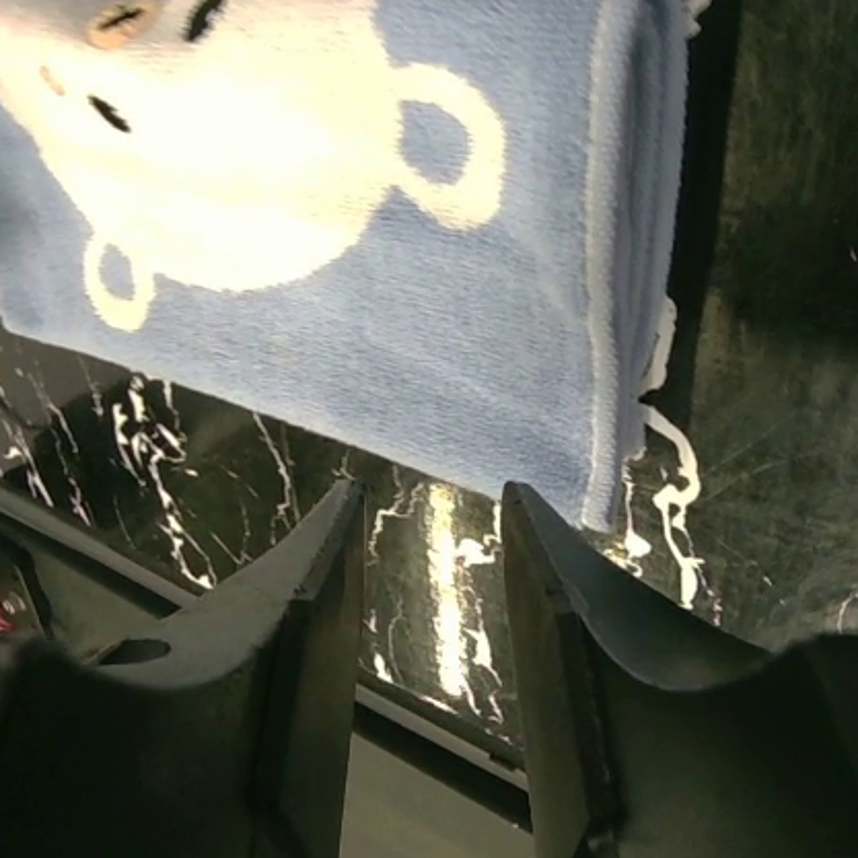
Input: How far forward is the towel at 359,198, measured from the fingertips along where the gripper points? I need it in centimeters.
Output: 8 centimeters
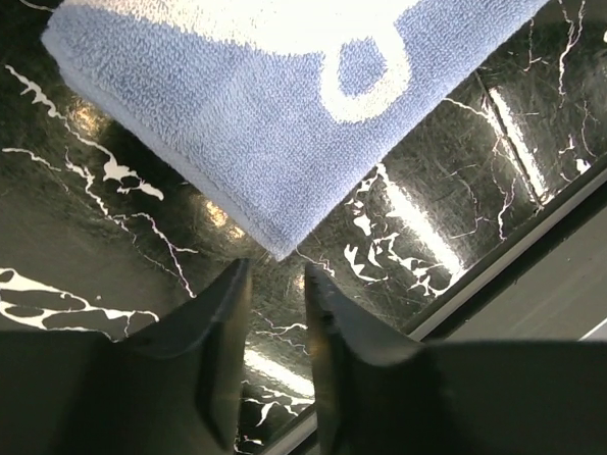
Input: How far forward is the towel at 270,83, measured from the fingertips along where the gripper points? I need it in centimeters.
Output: 4 centimeters
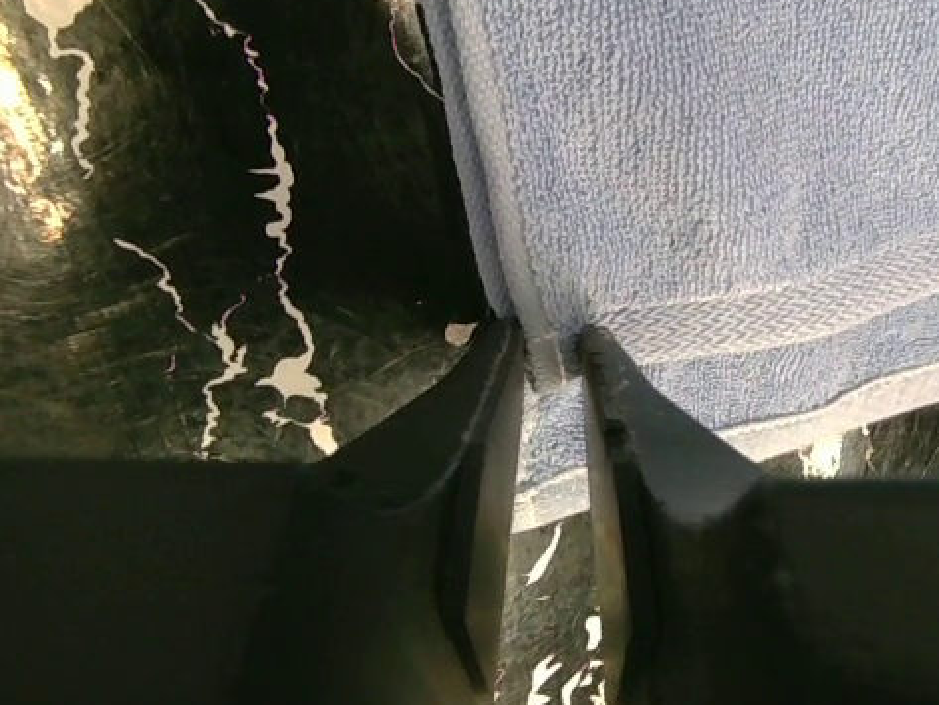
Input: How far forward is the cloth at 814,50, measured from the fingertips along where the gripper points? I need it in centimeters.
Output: 4 centimeters
